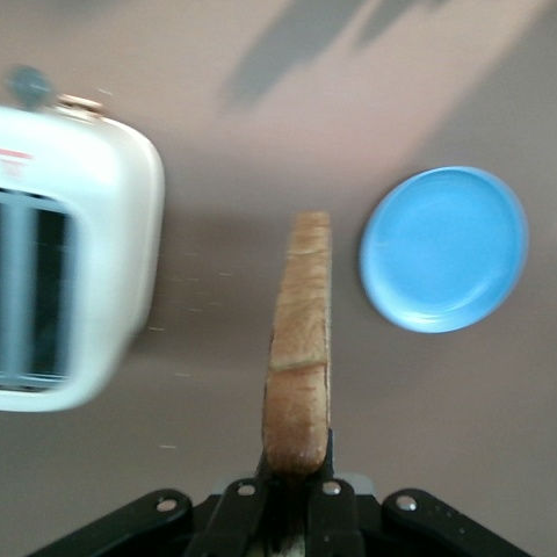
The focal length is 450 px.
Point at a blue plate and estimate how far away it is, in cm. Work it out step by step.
Location: (447, 247)
Edges: (436, 169), (451, 331)
Span in pixels = √((451 − 436)² + (331 − 169)²) = 163 px
Real span ≈ 19.9 cm
Depth = focal length × real span / span in pixels = 450 × 19.9 / 163 = 54.9 cm
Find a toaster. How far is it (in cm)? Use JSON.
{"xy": [45, 255], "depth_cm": 32.2}
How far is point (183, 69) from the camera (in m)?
0.434
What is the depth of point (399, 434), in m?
0.623
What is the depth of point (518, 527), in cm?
72.9
